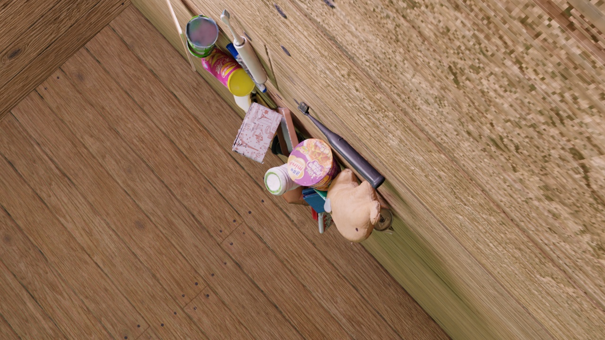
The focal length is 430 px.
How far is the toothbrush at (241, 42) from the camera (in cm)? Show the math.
Edges: (222, 11), (265, 83)
Real size across the line of sight ≈ 15.8 cm
Size in pixels = √((265 - 222)² + (83 - 11)²) = 84 px
Depth = focal length · real size / size in pixels = 430 · 15.8 / 84 = 80.9 cm
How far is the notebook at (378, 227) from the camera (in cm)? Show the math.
Edges: (318, 214), (393, 215)
Real size across the line of sight ≈ 19.8 cm
Size in pixels = √((393 - 318)² + (215 - 214)²) = 75 px
Depth = focal length · real size / size in pixels = 430 · 19.8 / 75 = 113.5 cm
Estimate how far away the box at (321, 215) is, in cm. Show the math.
Edges: (315, 189), (322, 233)
Real size across the line of sight ≈ 14.9 cm
Size in pixels = √((322 - 315)² + (233 - 189)²) = 45 px
Depth = focal length · real size / size in pixels = 430 · 14.9 / 45 = 142.4 cm
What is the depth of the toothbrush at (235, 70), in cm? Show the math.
Edges: (213, 51), (251, 91)
Real size across the line of sight ≈ 15.6 cm
Size in pixels = √((251 - 213)² + (91 - 51)²) = 55 px
Depth = focal length · real size / size in pixels = 430 · 15.6 / 55 = 122.0 cm
